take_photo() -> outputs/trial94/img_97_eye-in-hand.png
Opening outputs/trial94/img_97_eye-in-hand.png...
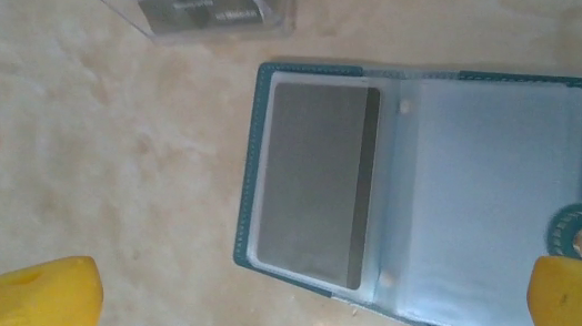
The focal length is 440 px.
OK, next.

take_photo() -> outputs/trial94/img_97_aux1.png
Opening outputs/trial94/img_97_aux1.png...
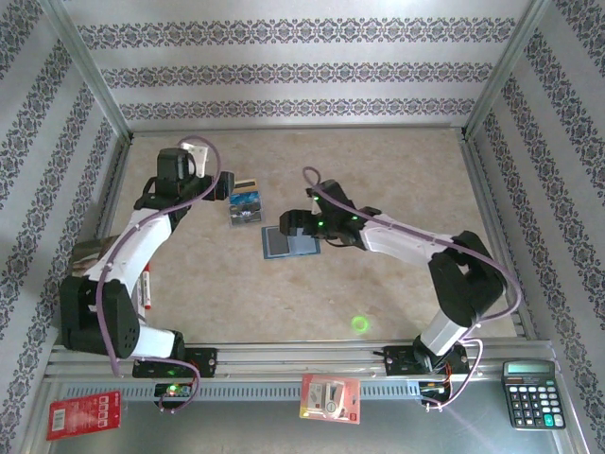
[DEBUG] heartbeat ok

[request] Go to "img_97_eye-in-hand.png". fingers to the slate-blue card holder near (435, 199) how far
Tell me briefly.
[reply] Around 0.087 m, I'd say.
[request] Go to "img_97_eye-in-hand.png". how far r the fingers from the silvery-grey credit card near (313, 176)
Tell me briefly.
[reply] My estimate: 0.104 m.
